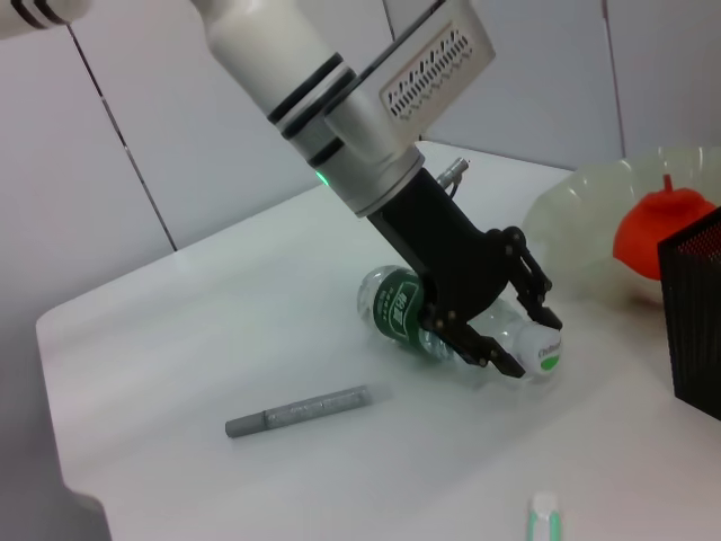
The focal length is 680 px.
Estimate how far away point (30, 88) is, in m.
0.801
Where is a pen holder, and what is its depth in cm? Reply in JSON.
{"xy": [690, 254], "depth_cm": 36.5}
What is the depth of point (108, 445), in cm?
56.2
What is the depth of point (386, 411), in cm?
49.7
